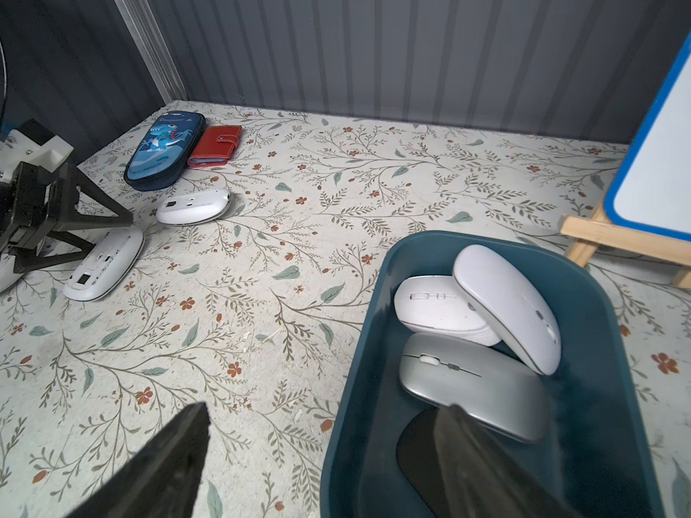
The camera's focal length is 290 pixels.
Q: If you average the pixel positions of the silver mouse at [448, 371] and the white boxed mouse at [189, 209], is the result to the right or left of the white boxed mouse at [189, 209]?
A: right
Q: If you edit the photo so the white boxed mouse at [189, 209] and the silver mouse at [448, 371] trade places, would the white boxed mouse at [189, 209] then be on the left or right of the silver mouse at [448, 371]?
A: right
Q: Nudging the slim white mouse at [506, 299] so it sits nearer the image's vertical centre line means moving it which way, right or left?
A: left
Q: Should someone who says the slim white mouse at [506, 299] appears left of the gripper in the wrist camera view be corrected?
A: yes
